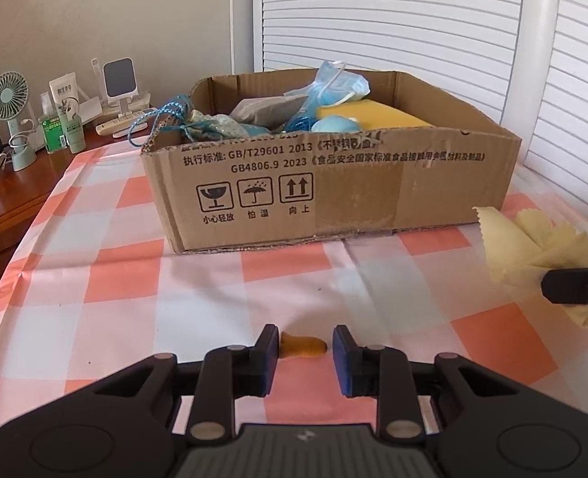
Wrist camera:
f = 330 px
Operator: Is it the case that the spot at pixel <482, 137> is closer to the camera than the spot at pixel <571, 200>? Reply YES or NO.
Robot: YES
Operator: Is it the case that the spot at pixel <237, 160> is closer to the camera than the spot at pixel <533, 406>? Reply YES or NO.
Robot: NO
Operator: Is it the case that the spot at pixel <408, 200> is closer to the camera than the spot at pixel <499, 23>? Reply YES or NO.
Robot: YES
Operator: Is the spot at pixel <455, 14> at less than 300 millimetres from the camera? Reply YES or NO.
Robot: NO
Operator: How far apart, point to point, are the spot at pixel <499, 23> and the spot at pixel <482, 137>? Tell me briefly.
Robot: Between the spot at pixel <499, 23> and the spot at pixel <482, 137>, the distance is 339 millimetres.
